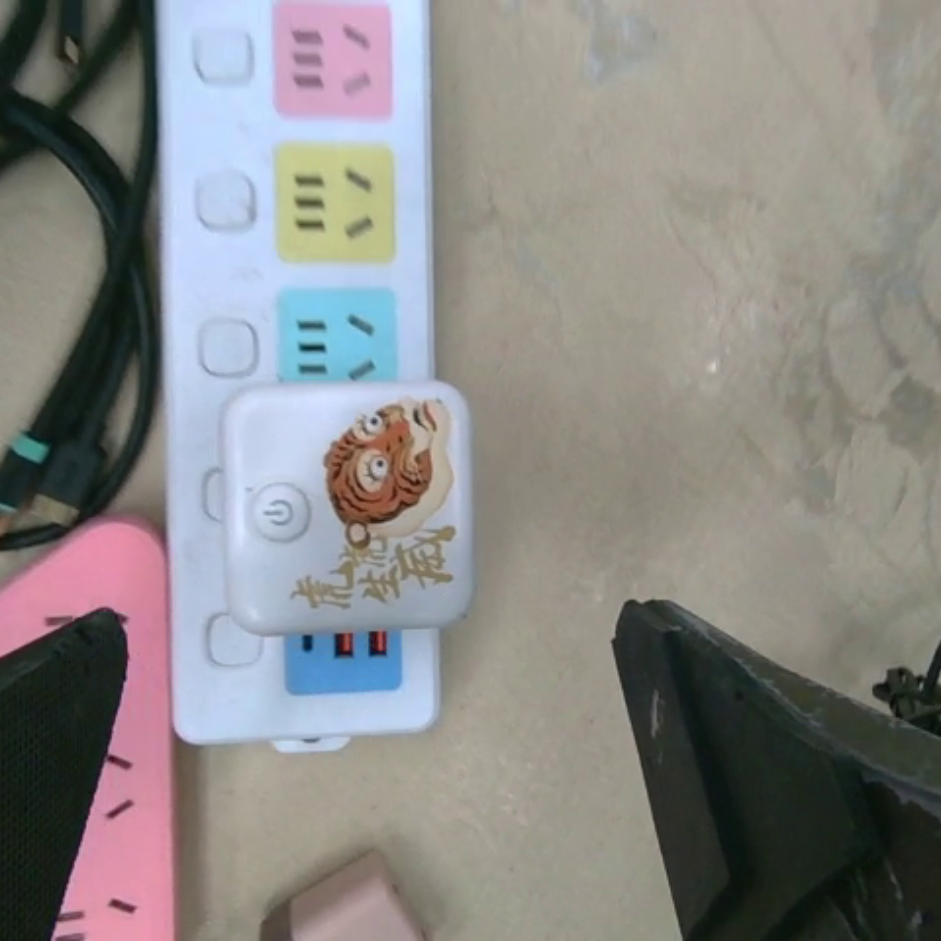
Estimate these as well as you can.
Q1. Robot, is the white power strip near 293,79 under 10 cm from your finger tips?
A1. No.

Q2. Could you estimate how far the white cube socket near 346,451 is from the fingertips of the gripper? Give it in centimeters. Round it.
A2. 5

